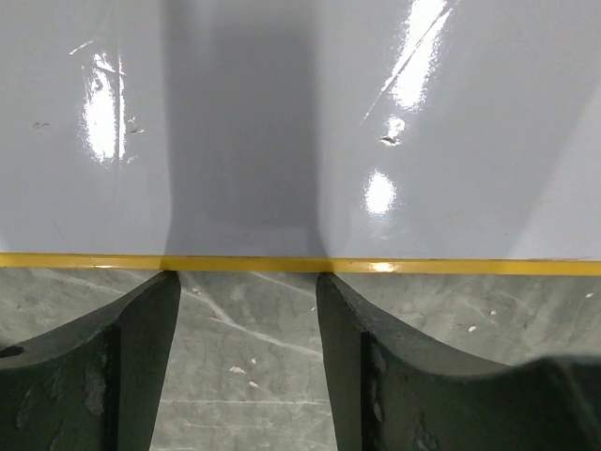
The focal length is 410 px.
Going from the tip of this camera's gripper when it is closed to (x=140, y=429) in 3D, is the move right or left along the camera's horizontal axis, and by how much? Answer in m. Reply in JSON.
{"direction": "left", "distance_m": 0.021}

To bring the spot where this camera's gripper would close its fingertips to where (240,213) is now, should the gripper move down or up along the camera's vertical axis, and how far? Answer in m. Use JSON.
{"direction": "up", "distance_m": 0.022}

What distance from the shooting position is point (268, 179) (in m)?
0.127

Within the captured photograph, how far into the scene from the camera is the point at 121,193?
0.409 feet

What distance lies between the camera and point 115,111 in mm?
110

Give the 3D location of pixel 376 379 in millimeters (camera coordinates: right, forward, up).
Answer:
(13, 72, -27)

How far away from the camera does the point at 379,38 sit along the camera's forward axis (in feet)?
0.348

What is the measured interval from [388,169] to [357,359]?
0.064m

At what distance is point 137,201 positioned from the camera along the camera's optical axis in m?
0.127

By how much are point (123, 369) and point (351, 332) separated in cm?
5.2

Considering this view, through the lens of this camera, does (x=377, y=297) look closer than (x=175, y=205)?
No

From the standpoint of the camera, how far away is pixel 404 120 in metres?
0.119

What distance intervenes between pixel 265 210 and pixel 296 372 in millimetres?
89

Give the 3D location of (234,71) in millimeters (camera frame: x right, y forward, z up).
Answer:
(-18, 107, 41)

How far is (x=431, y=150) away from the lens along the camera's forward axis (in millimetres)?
126

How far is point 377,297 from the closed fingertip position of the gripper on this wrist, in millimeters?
52

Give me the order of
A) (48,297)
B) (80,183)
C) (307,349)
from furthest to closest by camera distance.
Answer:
(307,349) > (48,297) > (80,183)

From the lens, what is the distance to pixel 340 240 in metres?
0.143

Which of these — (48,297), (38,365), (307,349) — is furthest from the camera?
(307,349)

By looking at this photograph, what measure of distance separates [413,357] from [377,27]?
7.9cm

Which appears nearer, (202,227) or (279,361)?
(202,227)

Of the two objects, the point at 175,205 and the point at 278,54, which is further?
the point at 175,205

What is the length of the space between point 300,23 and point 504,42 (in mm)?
53

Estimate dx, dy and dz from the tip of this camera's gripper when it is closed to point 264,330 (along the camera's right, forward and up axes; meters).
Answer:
(0.006, 0.019, -0.025)

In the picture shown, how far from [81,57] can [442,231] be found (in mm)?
123

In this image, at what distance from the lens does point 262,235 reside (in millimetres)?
139

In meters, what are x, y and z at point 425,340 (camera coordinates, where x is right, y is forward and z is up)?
(0.026, 0.087, -0.024)
